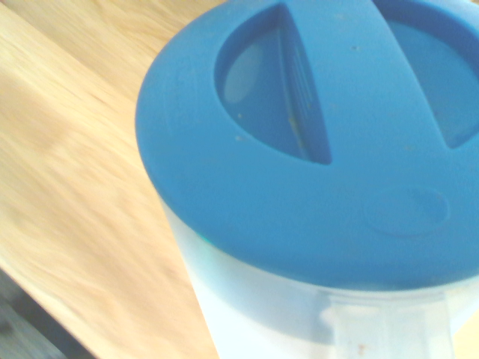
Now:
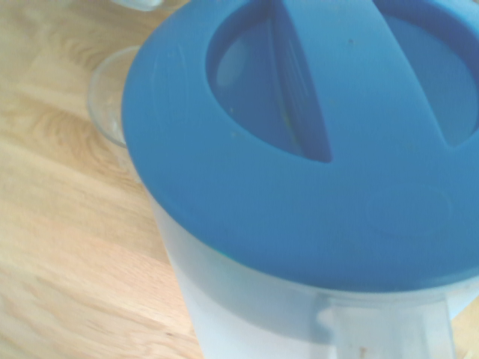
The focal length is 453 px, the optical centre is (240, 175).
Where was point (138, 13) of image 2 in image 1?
out of view
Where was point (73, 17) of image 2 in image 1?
out of view
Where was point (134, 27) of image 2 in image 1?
out of view
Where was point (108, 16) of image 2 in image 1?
out of view
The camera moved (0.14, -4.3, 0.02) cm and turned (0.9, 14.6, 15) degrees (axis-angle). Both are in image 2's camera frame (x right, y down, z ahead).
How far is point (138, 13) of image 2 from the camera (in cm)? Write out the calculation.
Match in image 1: out of view, so can't triangulate
Depth ~ 50.3 cm
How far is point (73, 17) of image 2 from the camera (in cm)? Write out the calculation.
Match in image 1: out of view, so can't triangulate
Depth ~ 48.8 cm
